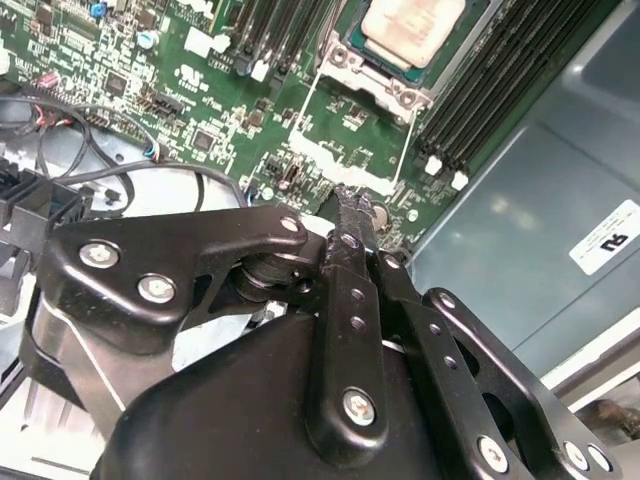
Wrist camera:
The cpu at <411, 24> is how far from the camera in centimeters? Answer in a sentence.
Looking through the camera, the cpu at <411, 24> is about 20.4cm away.
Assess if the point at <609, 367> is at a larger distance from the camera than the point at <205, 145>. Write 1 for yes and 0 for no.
0
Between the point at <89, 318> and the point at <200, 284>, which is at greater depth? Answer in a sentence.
As for the point at <89, 318> and the point at <200, 284>, the farther away is the point at <200, 284>.
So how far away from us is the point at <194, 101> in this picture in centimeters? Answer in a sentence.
Measured from the camera, the point at <194, 101> is 23.7cm away.
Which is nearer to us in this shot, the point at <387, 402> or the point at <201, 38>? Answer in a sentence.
Measured from the camera, the closer of the point at <387, 402> and the point at <201, 38> is the point at <387, 402>.
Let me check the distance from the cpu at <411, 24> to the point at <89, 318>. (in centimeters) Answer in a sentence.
Measured in 3D, the distance from the cpu at <411, 24> to the point at <89, 318> is 20.5cm.
